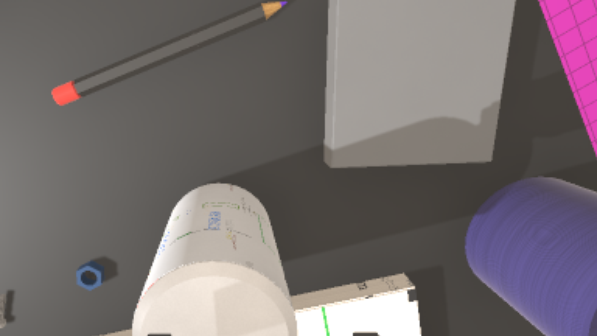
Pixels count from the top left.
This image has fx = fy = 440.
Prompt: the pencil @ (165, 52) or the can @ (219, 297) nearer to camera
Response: the can

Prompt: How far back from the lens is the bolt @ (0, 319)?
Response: 26.5 cm

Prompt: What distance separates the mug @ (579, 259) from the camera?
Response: 22.5 cm

